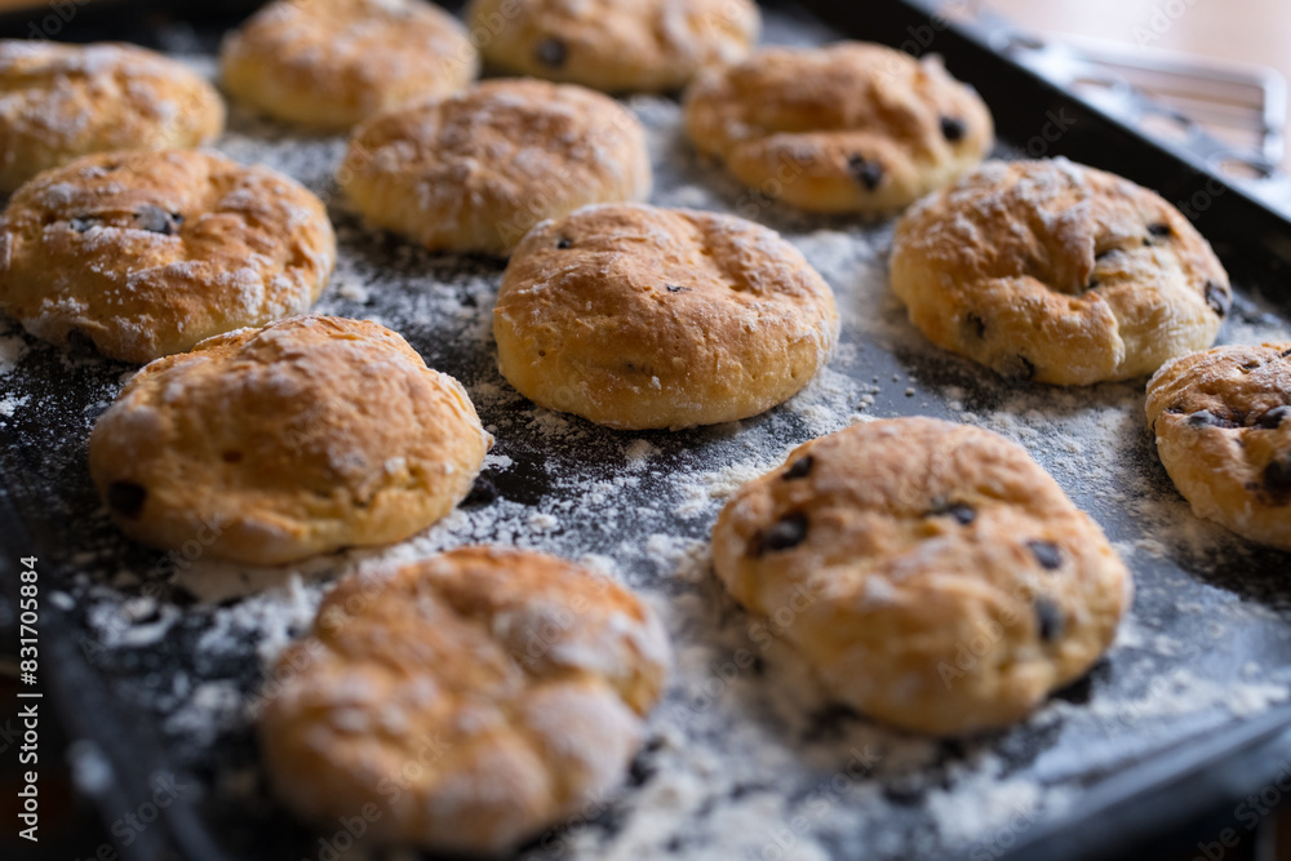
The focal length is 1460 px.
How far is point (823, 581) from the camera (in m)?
0.256
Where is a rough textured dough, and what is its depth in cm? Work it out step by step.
Location: (926, 573)
Opposite edges: (724, 511), (1116, 628)
Apparent span = sqrt((1116 - 724)**2 + (628 - 511)**2) = 409 px
Real span ~ 7.2 cm
Distance = focal length * real span / apparent span = 1460 * 7.2 / 409 = 25.7 cm
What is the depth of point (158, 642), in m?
0.257
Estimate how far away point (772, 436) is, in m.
0.311
